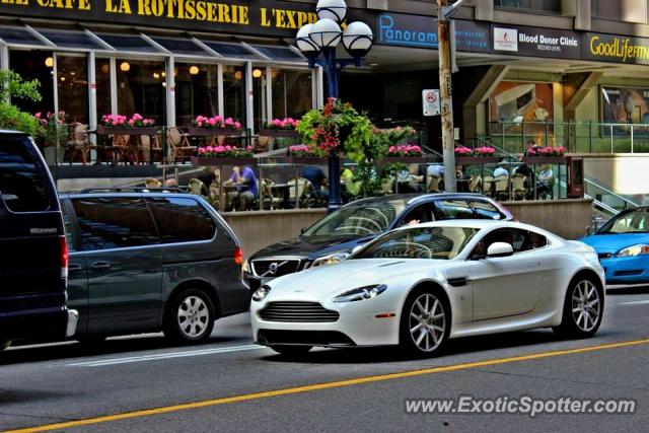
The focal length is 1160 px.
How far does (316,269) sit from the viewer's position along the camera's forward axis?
1175 cm

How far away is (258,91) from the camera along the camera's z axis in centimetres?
3222

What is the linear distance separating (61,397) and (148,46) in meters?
21.2

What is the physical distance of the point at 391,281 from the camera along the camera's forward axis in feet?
35.3

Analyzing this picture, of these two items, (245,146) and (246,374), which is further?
(245,146)

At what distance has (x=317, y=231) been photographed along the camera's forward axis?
16609 mm

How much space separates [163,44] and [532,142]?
560 inches

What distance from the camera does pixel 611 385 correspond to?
937 centimetres

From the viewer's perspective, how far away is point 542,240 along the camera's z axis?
1268 centimetres

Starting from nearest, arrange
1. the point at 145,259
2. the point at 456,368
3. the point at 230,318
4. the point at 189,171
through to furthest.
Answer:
1. the point at 456,368
2. the point at 145,259
3. the point at 230,318
4. the point at 189,171

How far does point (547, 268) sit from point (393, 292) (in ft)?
7.83

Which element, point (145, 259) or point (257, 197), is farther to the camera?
point (257, 197)

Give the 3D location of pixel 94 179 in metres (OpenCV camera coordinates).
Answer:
(-4.79, -0.76, 24.12)

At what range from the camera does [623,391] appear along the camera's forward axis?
908cm

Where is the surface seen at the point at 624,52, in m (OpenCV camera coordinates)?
(11.06, -6.06, 42.66)

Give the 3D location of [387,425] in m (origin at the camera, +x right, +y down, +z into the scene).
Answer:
(0.42, 1.40, 7.74)

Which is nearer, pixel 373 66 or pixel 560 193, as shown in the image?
pixel 560 193

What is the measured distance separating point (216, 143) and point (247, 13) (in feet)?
24.1

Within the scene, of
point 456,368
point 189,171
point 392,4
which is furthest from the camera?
point 392,4

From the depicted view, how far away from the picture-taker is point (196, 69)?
1205 inches

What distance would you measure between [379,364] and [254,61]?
21.8 m

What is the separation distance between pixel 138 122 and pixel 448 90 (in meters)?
6.80

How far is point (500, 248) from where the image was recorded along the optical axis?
38.2 feet
